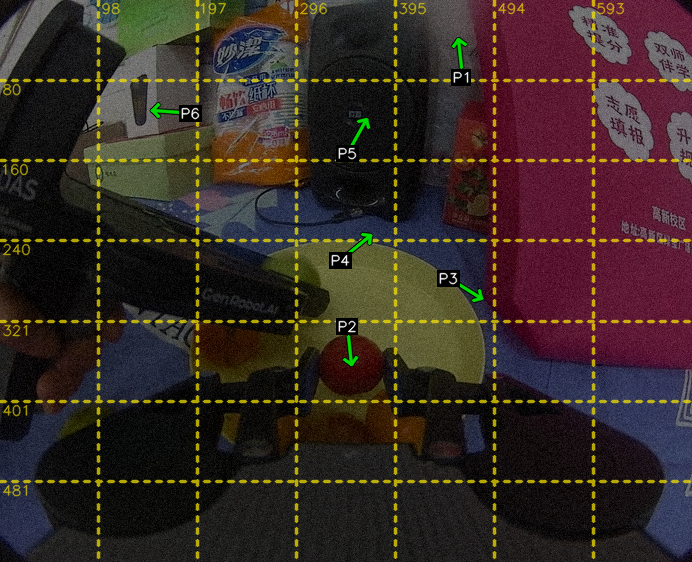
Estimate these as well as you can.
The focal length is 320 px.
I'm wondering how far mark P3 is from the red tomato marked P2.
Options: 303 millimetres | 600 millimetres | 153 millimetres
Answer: 153 millimetres
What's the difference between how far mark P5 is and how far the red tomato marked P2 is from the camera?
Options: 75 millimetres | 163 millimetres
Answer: 163 millimetres
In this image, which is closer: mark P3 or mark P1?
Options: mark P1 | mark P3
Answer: mark P3
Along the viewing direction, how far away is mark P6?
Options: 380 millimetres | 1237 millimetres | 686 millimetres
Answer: 380 millimetres
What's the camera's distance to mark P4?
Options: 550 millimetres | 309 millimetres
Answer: 309 millimetres
